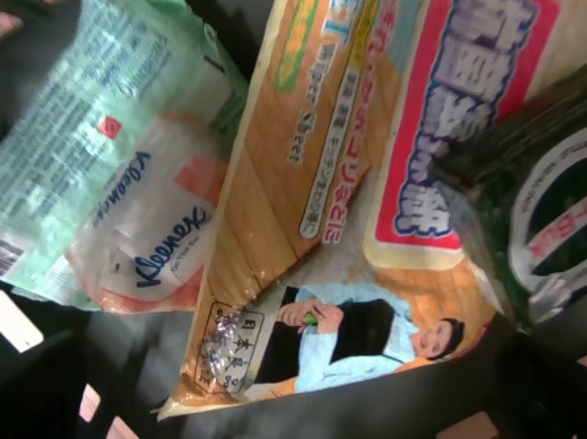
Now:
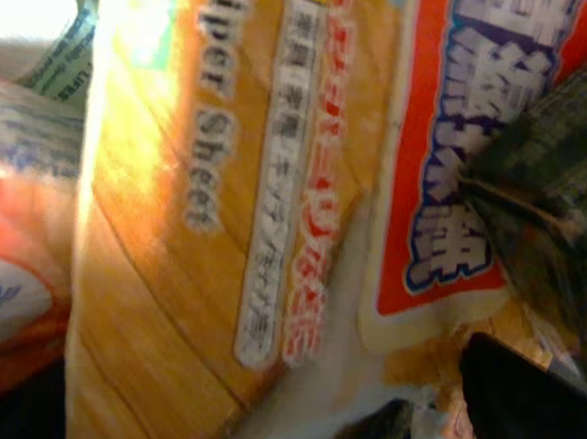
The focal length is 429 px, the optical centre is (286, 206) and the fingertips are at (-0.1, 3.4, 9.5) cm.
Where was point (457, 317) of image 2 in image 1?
[429, 262]
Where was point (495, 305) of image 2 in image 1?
[454, 261]
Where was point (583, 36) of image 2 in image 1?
[513, 97]
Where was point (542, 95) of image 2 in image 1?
[485, 128]
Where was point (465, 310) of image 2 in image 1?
[434, 259]
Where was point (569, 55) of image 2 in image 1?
[502, 107]
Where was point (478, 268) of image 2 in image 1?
[443, 233]
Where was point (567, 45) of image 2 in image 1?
[501, 102]
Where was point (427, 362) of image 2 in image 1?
[405, 284]
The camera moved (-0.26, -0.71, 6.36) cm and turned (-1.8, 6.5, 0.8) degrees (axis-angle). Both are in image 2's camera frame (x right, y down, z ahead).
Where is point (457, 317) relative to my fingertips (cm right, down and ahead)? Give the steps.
Match in image 1: (429, 262)
Lens distortion: small
Corrected for the turn = (429, 262) rotated by (1.8, -6.5, -0.8) degrees = (377, 245)
Shift in x = 377 - 457 = -80 px
Pixels from centre = 377 - 286 = 91 px
Depth = (focal length × move right - pixels from centre × move ahead) / shift = (429 × (-0.26) - 91 × 6.36) / (-80) = (-111.54 - 578.76) / (-80) = -690.3 / (-80) = 8.6 cm
Right of the camera = (x - centre x) × depth / focal length = (457 - 286) × 8.6 / 429 = 3.4 cm
Down from the camera = (y - centre y) × depth / focal length = (317 - 206) × 8.6 / 429 = 2.2 cm
Offset = (right, down, depth) - fingertips = (3.4, 2.2, 8.6) - (-0.1, 3.4, 9.5) = (3.5, -1.2, -0.9) cm
Between the fingers? maybe
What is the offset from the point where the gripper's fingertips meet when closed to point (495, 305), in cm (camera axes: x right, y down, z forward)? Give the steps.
Match in image 1: (454, 261)
Lens distortion: small
Corrected for the turn = (454, 261) rotated by (1.8, -6.5, -0.8) degrees = (400, 244)
Shift in x = 400 - 495 = -95 px
Pixels from centre = 400 - 286 = 114 px
Depth = (focal length × move right - pixels from centre × move ahead) / shift = (429 × (-0.26) - 114 × 6.36) / (-95) = (-111.54 - 725.04) / (-95) = -836.58 / (-95) = 8.8 cm
Right of the camera = (x - centre x) × depth / focal length = (495 - 286) × 8.8 / 429 = 4.3 cm
Down from the camera = (y - centre y) × depth / focal length = (305 - 206) × 8.8 / 429 = 2.0 cm
Offset = (right, down, depth) - fingertips = (4.3, 2.0, 8.8) - (-0.1, 3.4, 9.5) = (4.4, -1.4, -0.7) cm
Between the fingers? maybe
